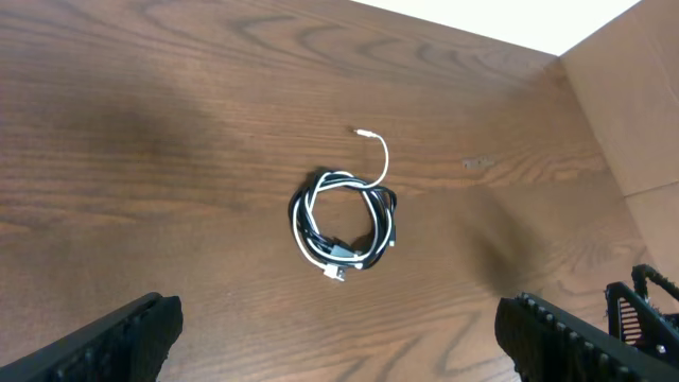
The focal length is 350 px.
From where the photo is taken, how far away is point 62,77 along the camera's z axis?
1.074ft

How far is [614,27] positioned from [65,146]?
111.6 centimetres

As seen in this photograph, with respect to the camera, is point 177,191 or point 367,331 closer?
point 177,191

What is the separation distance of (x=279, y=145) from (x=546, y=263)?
1.640ft

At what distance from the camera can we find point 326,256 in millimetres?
380

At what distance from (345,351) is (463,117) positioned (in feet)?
1.48

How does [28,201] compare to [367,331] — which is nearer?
[28,201]

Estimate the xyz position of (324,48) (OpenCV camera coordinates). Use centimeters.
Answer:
(-2.7, -21.3, 51.1)

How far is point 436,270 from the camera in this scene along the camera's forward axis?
470 mm

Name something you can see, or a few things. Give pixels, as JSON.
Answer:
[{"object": "cables", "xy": [345, 222]}]

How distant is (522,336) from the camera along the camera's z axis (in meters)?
0.09

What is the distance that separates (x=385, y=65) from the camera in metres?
0.57

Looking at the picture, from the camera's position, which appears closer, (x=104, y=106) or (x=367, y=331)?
(x=104, y=106)

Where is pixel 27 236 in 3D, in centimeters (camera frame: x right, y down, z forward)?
(-25.5, 3.6, 27.6)

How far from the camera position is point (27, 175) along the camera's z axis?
0.29 metres

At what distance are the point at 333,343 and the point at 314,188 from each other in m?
0.17

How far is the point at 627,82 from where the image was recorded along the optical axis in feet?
2.68

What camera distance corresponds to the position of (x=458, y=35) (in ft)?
2.35
